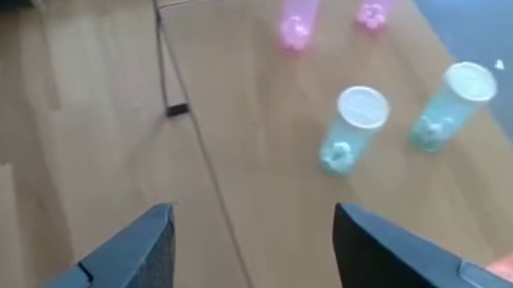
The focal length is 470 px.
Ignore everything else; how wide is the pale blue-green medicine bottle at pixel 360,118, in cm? My estimate is 2 cm.
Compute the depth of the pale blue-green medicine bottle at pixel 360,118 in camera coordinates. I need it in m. I'd say 0.24 m.
